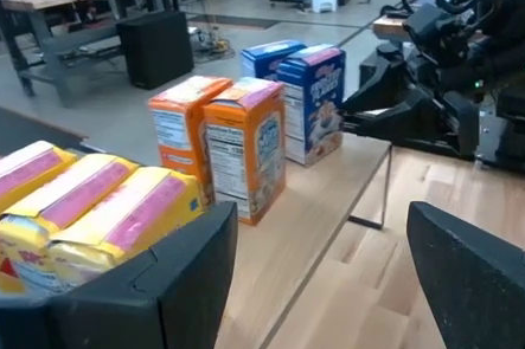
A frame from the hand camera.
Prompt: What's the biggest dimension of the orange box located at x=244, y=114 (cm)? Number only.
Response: 13.4

